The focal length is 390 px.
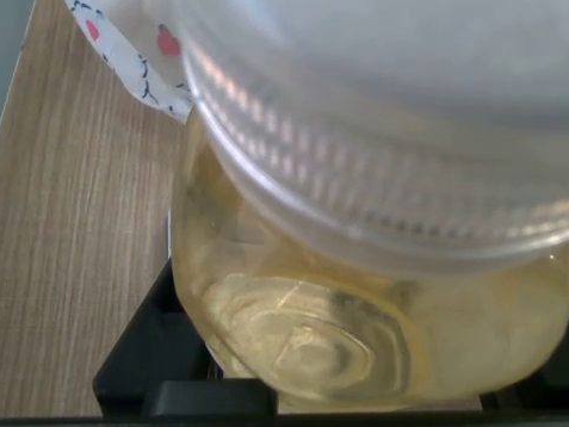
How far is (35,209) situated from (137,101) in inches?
4.35

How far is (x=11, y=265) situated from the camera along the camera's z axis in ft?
0.706

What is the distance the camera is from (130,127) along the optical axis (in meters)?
0.286

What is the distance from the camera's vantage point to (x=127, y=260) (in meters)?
0.242

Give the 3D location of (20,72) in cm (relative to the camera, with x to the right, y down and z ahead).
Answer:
(-17.7, -9.5, 26.9)

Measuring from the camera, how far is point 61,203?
0.790 feet

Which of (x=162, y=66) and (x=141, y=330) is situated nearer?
(x=141, y=330)

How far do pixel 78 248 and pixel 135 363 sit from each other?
7.33 inches

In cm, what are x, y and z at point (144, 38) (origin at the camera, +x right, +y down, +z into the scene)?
(-11.1, -14.0, 31.7)

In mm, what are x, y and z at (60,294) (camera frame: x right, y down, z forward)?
(-122, 44, 219)

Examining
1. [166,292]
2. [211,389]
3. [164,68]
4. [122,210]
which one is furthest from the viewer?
[164,68]

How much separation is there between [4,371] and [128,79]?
0.588 ft

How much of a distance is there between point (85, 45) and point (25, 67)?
0.048 meters

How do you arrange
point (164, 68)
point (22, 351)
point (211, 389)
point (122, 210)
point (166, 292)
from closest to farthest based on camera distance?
point (211, 389) → point (166, 292) → point (22, 351) → point (122, 210) → point (164, 68)

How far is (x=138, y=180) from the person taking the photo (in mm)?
270

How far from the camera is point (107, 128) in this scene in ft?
0.910

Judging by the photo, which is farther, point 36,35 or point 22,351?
point 36,35

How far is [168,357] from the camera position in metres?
0.073

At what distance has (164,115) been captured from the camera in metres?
0.303

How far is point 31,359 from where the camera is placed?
200 millimetres

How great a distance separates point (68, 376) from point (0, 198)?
0.354ft

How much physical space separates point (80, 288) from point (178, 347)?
0.177 meters
